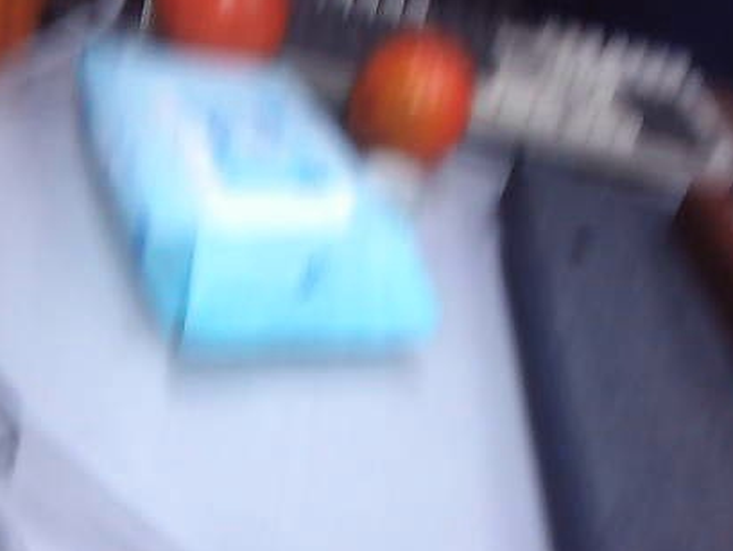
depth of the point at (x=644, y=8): 71.1 centimeters.
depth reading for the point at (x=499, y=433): 35.5 centimeters.
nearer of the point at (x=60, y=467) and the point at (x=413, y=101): The point at (x=60, y=467).
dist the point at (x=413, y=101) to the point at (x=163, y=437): 25.6 centimeters.
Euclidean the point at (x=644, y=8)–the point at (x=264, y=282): 52.9 centimeters.
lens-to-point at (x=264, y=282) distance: 32.7 centimeters.
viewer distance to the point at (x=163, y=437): 29.8 centimeters.
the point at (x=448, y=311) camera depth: 41.6 centimeters.
